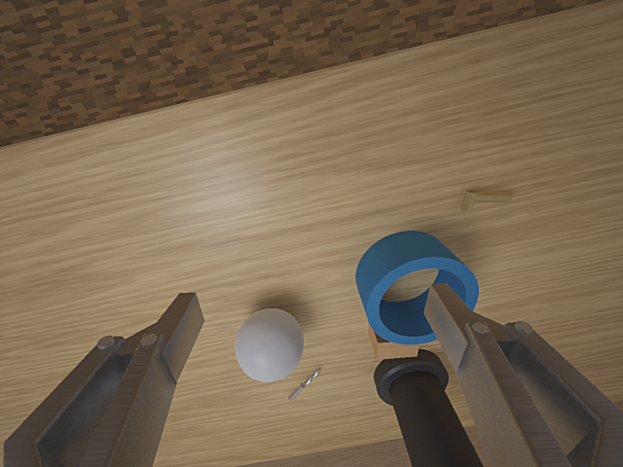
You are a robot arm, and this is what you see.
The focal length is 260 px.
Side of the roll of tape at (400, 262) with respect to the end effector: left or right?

right

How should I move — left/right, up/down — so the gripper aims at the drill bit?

left by 0.8 centimetres and down by 24.4 centimetres

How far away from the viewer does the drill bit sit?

33.3 centimetres

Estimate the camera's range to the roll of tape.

21.1 centimetres

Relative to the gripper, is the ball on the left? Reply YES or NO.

YES

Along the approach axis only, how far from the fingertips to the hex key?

12.4 centimetres

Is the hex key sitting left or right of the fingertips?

right

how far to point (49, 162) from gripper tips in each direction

left by 20.5 centimetres, up by 3.4 centimetres and forward by 12.2 centimetres

